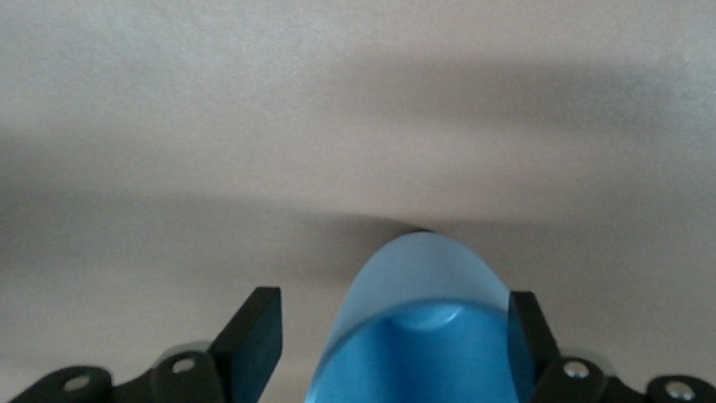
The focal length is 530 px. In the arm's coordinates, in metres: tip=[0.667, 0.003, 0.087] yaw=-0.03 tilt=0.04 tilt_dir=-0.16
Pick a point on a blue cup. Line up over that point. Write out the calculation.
Blue cup: pixel (412, 377)
Where the gripper would land: (396, 258)
Offset right in the picture ~ 0.005 m
Offset up in the picture ~ -0.046 m
Picture right, in the arm's axes = (cos(yaw), sin(yaw)) = (cos(-0.03), sin(-0.03)) = (1.000, -0.030)
Picture up, in the arm's axes = (-sin(yaw), cos(yaw)) = (0.030, 1.000)
Move = offset right * picture right + offset up * picture up = 0.005 * (1.000, -0.030) + (-0.046) * (0.030, 1.000) = (0.004, -0.046) m
Target = tip + move = (0.667, 0.003) + (0.004, -0.046) = (0.671, -0.043) m
Length of the move = sqrt(0.004**2 + (-0.046)**2) = 0.046 m
Already lined up (within 0.02 m)? 0.046 >= 0.02, so no
